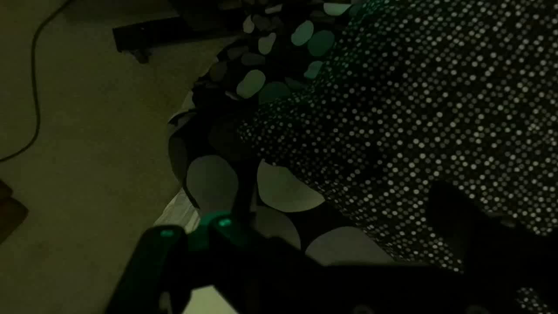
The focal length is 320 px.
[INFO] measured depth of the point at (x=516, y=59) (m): 0.277
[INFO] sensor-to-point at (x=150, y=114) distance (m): 1.198
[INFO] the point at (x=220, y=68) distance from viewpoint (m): 0.463
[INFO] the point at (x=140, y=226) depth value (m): 1.285
